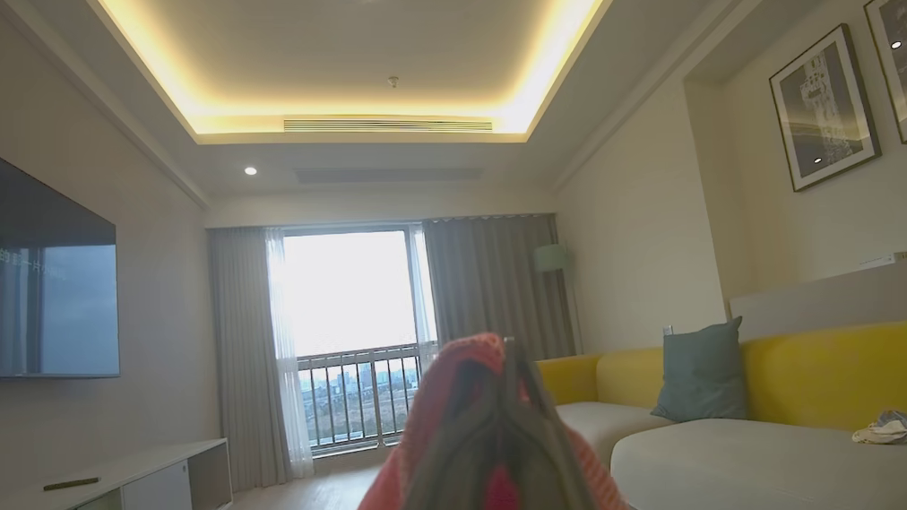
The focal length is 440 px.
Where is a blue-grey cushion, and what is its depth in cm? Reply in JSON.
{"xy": [702, 369], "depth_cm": 185.6}
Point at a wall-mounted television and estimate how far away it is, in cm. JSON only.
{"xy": [25, 286], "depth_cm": 133.5}
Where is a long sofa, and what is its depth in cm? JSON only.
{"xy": [837, 491], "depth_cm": 91.2}
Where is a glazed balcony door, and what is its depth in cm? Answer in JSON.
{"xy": [349, 293], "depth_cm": 353.7}
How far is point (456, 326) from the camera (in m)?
3.609
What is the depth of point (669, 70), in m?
2.543
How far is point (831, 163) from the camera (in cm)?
195.7
